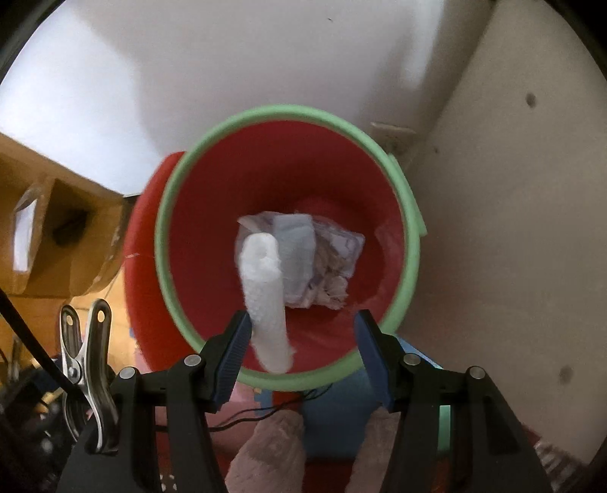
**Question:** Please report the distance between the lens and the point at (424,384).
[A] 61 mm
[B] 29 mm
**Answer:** [A] 61 mm

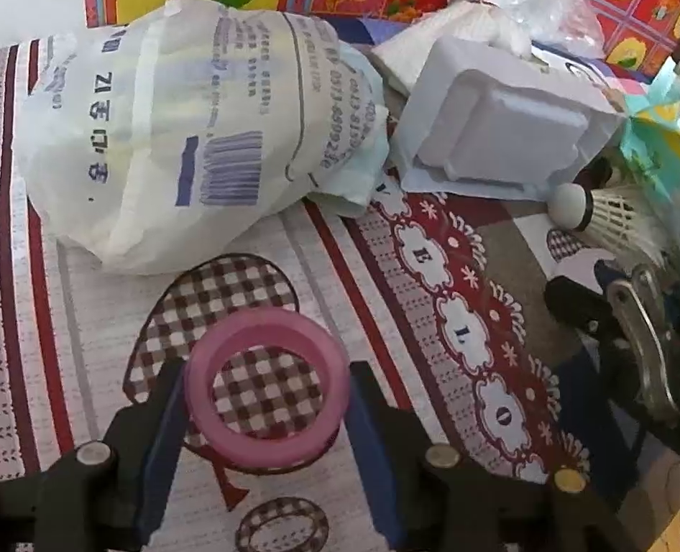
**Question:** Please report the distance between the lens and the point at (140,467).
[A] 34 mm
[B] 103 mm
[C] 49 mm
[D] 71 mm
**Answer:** [D] 71 mm

